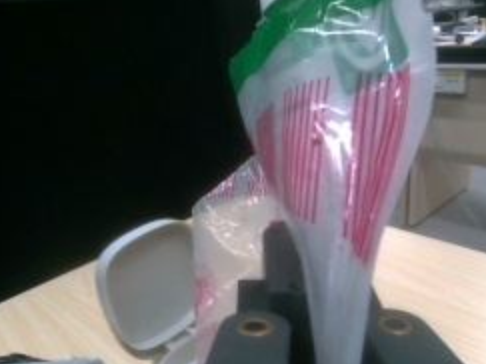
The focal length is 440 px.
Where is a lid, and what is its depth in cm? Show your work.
Position in the image: (145, 265)
Edges: (145, 225), (145, 349)
Apparent span = 349 − 225 = 124 px
Real span ≈ 8.0 cm
Distance = focal length × real span / apparent span = 440 × 8.0 / 124 = 28.4 cm
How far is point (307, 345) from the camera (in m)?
0.079
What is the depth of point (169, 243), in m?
0.274
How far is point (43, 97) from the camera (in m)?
0.894
